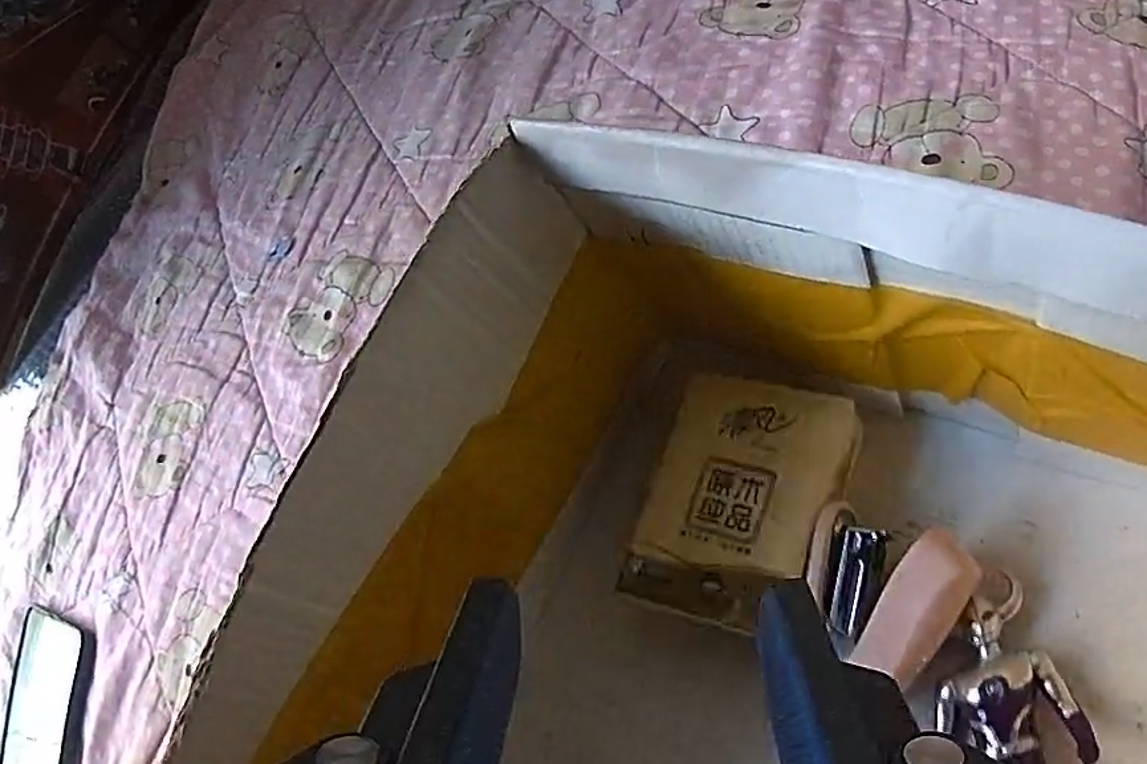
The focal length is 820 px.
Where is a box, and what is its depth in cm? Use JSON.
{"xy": [743, 482], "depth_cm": 23.7}
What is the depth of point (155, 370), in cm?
42.4
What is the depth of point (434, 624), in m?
0.23
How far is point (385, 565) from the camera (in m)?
0.20
